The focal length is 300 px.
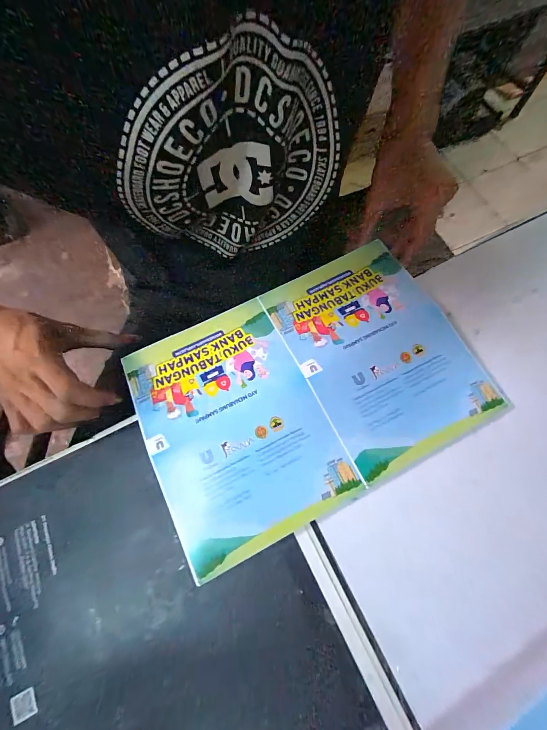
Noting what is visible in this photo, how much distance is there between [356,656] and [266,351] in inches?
9.76

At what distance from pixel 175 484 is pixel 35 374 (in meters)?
0.14

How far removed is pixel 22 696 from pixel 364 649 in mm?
247

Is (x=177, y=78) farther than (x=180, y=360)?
No

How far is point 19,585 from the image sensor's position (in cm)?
23.8

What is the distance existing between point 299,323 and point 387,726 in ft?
1.03

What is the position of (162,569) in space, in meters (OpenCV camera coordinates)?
(-0.089, 0.165, 0.245)

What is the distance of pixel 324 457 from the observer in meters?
0.26

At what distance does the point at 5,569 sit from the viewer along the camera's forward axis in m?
0.24

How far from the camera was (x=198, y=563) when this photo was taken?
0.777ft

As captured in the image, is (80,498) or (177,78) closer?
(177,78)

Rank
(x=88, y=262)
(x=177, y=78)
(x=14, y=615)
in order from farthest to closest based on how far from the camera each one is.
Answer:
1. (x=88, y=262)
2. (x=14, y=615)
3. (x=177, y=78)

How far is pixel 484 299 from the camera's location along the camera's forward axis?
489 millimetres

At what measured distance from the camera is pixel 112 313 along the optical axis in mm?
1346

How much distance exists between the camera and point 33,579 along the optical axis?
23.9cm

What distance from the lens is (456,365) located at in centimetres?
28.6

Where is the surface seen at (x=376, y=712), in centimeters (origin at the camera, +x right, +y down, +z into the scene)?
(7.3, 24.4, 21.4)

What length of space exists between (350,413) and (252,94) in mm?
259

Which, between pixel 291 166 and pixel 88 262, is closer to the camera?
pixel 291 166

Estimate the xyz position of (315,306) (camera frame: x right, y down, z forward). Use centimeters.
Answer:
(4.4, -6.0, 31.2)

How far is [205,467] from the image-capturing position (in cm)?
25.9

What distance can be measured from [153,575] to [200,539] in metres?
0.05

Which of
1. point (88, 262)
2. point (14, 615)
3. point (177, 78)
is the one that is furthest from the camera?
point (88, 262)
